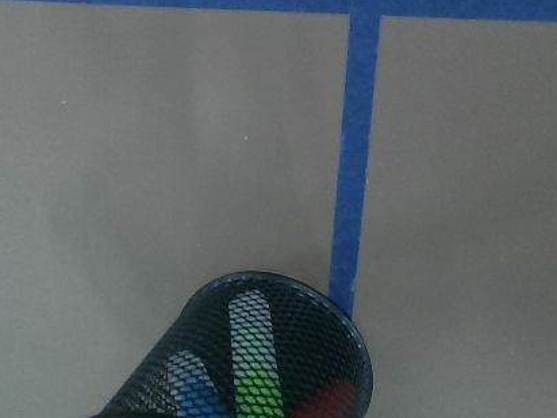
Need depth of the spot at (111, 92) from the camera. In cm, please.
23.7 cm, roughly.
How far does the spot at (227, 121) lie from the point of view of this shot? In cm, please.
Estimated at 22.9 cm.
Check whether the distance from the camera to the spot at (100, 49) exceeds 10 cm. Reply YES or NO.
YES.
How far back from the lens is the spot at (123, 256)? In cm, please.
I'd say 26.2 cm.
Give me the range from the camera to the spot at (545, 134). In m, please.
Estimated at 0.203 m.
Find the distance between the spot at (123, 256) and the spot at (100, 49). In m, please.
Around 0.087 m, point to point.
